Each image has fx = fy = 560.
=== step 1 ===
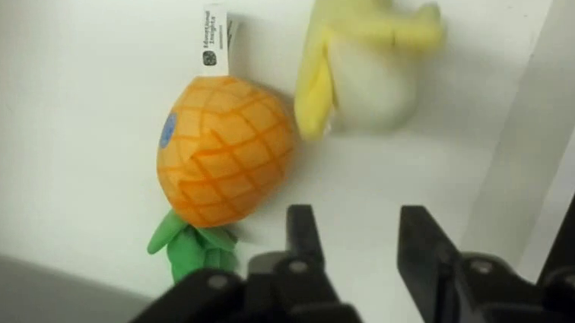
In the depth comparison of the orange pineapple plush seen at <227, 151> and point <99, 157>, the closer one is the orange pineapple plush seen at <227, 151>.
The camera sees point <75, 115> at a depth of 15.8 inches.
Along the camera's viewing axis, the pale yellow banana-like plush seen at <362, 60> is 11.8 inches out.
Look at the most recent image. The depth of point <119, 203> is 16.4 inches.
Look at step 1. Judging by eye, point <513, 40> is 14.8 inches from the camera.
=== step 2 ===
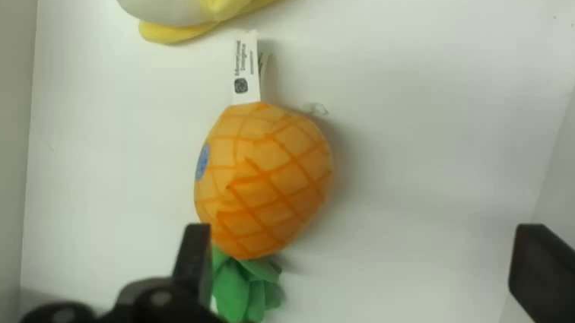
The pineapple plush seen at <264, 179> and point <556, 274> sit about 7.9 inches from each other.
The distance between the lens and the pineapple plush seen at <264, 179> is 12.7 inches.
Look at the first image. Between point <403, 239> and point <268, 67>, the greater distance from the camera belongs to point <268, 67>.
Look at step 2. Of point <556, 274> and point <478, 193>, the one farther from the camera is point <478, 193>.
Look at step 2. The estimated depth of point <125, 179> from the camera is 16.0 inches.
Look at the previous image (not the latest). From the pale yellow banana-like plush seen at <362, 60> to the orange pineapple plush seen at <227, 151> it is 3.7 inches.
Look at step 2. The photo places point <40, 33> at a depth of 15.4 inches.
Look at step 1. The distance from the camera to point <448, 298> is 5.3 inches.
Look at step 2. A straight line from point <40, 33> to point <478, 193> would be 12.7 inches long.
